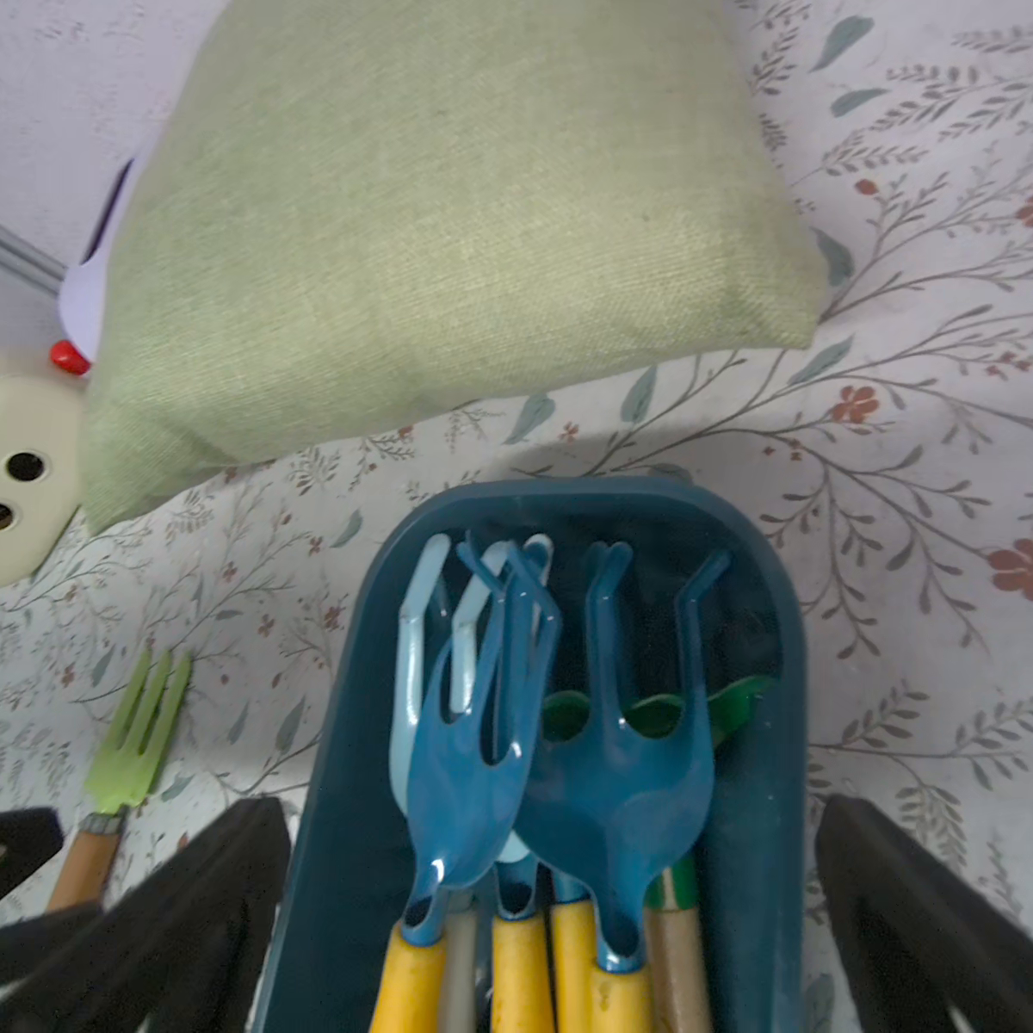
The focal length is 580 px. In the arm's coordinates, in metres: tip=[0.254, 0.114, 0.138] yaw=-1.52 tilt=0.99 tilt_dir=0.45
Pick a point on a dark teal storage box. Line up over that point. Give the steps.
Dark teal storage box: pixel (675, 522)
Going straight down, the gripper lands at: (743, 809)
Gap right in the picture ≈ 0.000 m
Gap up in the picture ≈ 0.080 m
Picture right, in the arm's axes = (cos(yaw), sin(yaw)) = (cos(-1.52), sin(-1.52)) = (0.051, -0.999)
Picture up, in the arm's axes = (-sin(yaw), cos(yaw)) = (0.999, 0.051)
Move = gap right × picture right + gap up × picture up = 0.000 × (0.051, -0.999) + 0.080 × (0.999, 0.051) = (0.080, 0.004) m
New position = tip + move = (0.254, 0.114) + (0.080, 0.004) = (0.334, 0.118) m
Length of the move = √(0.080² + 0.004²) = 0.080 m
Lined up to begin with (within 0.02 m)? 0.080 ≥ 0.02, so no
